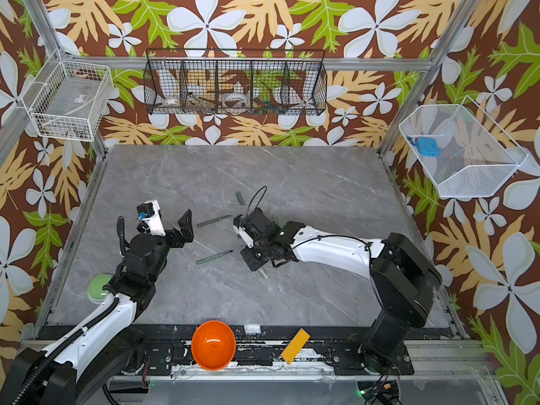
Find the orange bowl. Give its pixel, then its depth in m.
(213, 343), 0.772 m
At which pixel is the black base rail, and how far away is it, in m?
(166, 350), 0.765 m
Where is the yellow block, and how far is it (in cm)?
(299, 341), 77.4 cm
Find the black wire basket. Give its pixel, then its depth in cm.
(183, 82), 98.5 cm
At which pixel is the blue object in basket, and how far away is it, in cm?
(427, 145), 87.2 cm
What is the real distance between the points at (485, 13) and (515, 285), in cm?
69.0
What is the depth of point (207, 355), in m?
0.735
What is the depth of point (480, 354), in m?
0.781
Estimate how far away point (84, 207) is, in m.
1.107
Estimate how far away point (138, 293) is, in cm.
61.7
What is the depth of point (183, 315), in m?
0.827
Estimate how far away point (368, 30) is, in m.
0.887
